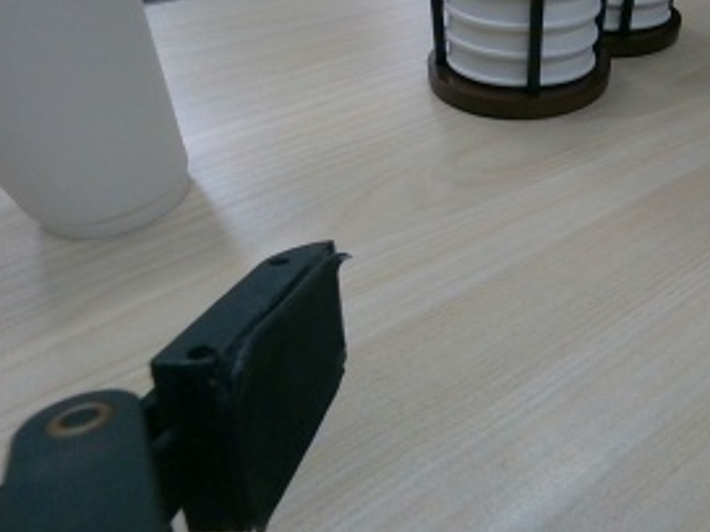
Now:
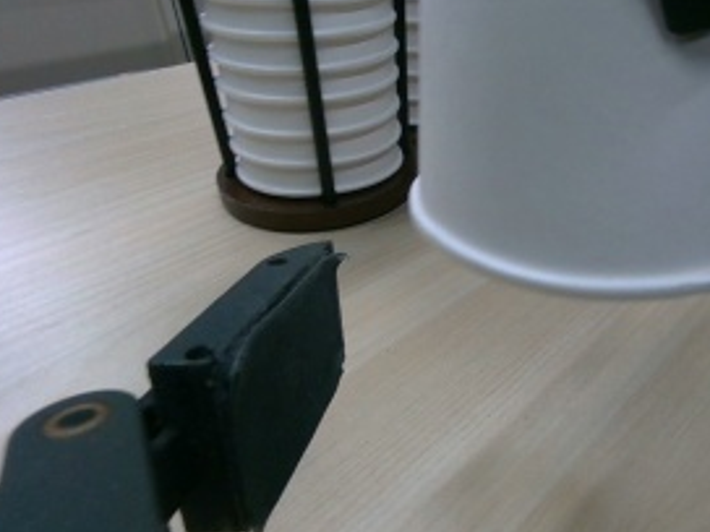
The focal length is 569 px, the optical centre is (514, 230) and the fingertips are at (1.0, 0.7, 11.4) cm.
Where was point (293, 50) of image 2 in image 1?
out of view
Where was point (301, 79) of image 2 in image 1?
out of view
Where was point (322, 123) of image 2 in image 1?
[540, 16]
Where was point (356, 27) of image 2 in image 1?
out of view
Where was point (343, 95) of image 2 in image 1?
out of view
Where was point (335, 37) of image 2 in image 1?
out of view
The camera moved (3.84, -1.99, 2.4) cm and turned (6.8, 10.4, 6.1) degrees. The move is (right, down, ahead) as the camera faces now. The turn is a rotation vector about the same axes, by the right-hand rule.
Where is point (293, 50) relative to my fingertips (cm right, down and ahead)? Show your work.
In image 1: out of view, so can't triangulate
Depth by eye ≈ 23.6 cm
Right of the camera = (x − centre x) × depth ÷ focal length = (293 − 514) × 23.6 ÷ 569 = -9.2 cm
Down from the camera = (y − centre y) × depth ÷ focal length = (50 − 230) × 23.6 ÷ 569 = -7.5 cm
Offset = (right, down, depth) − fingertips = (-9.2, -7.5, 23.6) − (1.0, 0.7, 11.4) = (-10.2, -8.2, 12.2) cm
If I closed now, would that point be between the fingertips? no
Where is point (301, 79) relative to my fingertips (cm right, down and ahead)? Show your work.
In image 1: out of view, so can't triangulate
Depth by eye ≈ 24.2 cm
Right of the camera = (x − centre x) × depth ÷ focal length = (301 − 514) × 24.2 ÷ 569 = -9.1 cm
Down from the camera = (y − centre y) × depth ÷ focal length = (79 − 230) × 24.2 ÷ 569 = -6.4 cm
Offset = (right, down, depth) − fingertips = (-9.1, -6.4, 24.2) − (1.0, 0.7, 11.4) = (-10.1, -7.1, 12.8) cm
If I closed now, would that point be between the fingertips? no
